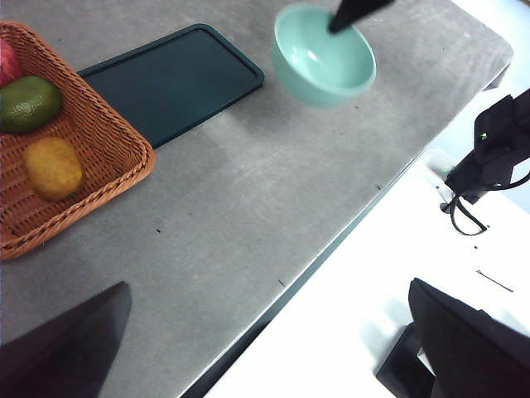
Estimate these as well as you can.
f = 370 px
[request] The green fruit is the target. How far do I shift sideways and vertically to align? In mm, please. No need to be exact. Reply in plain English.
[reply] Lining the jaws up with the green fruit requires a translation of 275 mm left and 24 mm up.
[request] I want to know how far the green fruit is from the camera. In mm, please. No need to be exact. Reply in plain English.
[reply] Looking through the camera, the green fruit is about 426 mm away.
